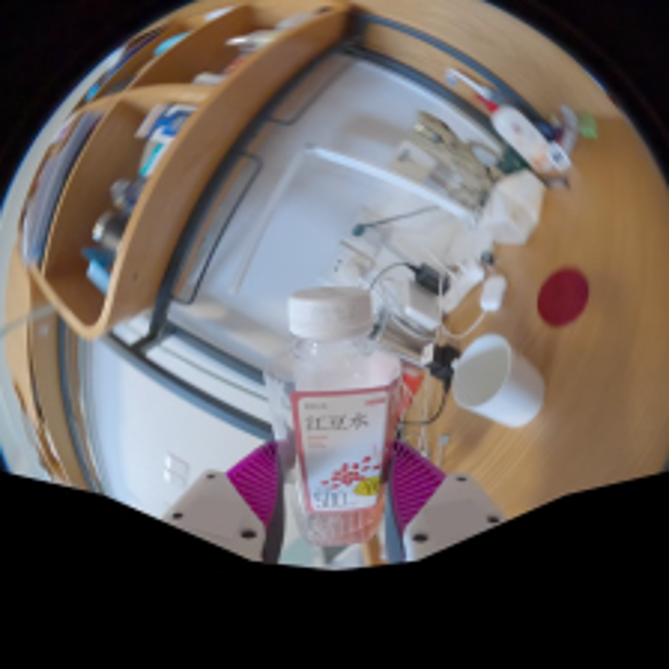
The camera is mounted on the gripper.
Is distance camera to pixel (338, 144) smaller than 0.3 metres? Reply YES or NO.
NO

So how far away from us is pixel (470, 216) in this picture (m)?
0.442 metres

If you stretched a string from pixel (338, 144) straight to pixel (395, 210), how long would it be (m)?
0.195 metres

From the camera, how far is pixel (440, 431) (m)?
0.341 metres

For my depth test, please say which of pixel (542, 324) and pixel (395, 210) is the farther object.
pixel (395, 210)

